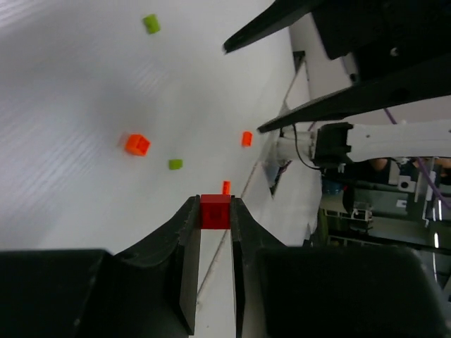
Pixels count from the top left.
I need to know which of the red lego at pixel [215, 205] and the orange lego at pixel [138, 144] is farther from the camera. The orange lego
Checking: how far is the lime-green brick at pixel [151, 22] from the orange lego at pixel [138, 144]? 125 mm
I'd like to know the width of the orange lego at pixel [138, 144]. 20 mm
